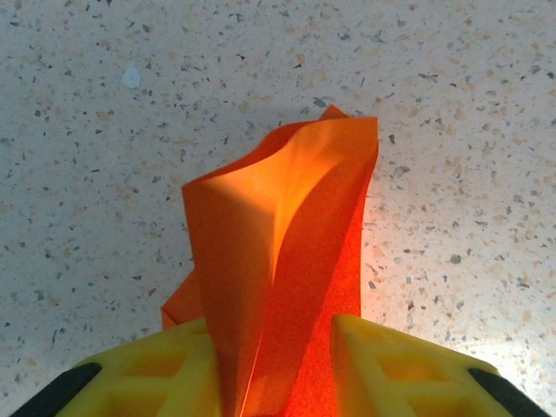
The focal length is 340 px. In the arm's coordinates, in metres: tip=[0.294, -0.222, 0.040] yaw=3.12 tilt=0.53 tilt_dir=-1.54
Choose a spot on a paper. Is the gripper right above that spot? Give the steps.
Paper: at (287, 253)
Going straight down, the gripper lands at: (282, 330)
Offset right in the image ≈ 0.002 m
Offset up in the image ≈ 0.022 m
Image right, in the arm's axes = (cos(yaw), sin(yaw)) = (cos(3.12), sin(3.12)) = (-1.000, 0.022)
Image up, in the arm's axes = (-sin(yaw), cos(yaw)) = (-0.022, -1.000)
Move = offset right · image right + offset up · image up = 0.002 · (-1.000, 0.022) + 0.022 · (-0.022, -1.000) = (-0.002, -0.022) m
Target = tip + move = (0.294, -0.222) + (-0.002, -0.022) = (0.292, -0.244) m
Distance to move = √((-0.002)² + (-0.022)²) = 0.022 m
Lined up (within 0.02 m)? 0.022 ≥ 0.02, so no
